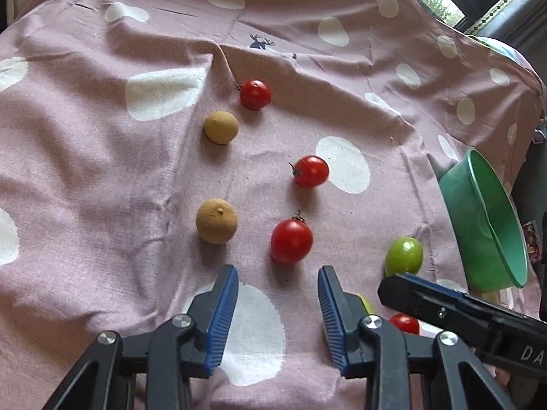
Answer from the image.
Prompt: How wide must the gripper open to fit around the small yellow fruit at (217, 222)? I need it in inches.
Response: 1 inch

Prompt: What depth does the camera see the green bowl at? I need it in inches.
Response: 8 inches

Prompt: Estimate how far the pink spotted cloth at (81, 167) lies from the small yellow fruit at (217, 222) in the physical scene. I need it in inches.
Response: 4 inches

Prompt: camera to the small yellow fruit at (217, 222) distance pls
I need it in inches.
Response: 6 inches

